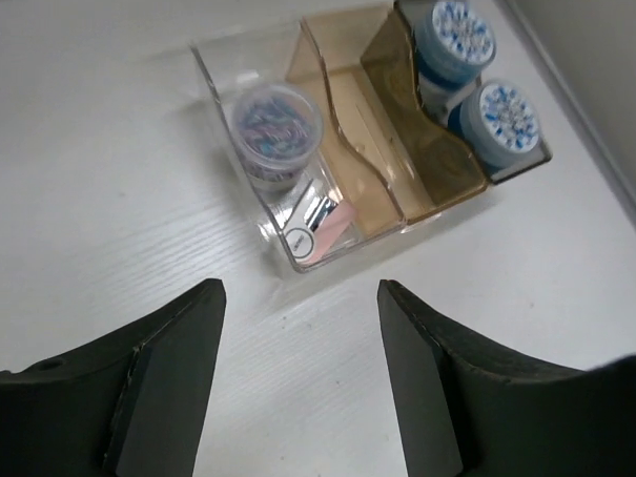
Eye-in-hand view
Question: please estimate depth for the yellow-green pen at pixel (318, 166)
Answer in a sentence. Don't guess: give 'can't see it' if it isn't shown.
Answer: can't see it

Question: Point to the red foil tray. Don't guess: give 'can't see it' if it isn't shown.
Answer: can't see it

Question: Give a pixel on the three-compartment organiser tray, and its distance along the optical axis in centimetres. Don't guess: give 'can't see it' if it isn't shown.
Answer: (292, 48), 30.8cm

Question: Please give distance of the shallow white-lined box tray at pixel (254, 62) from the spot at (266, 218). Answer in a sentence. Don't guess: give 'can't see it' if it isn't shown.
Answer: can't see it

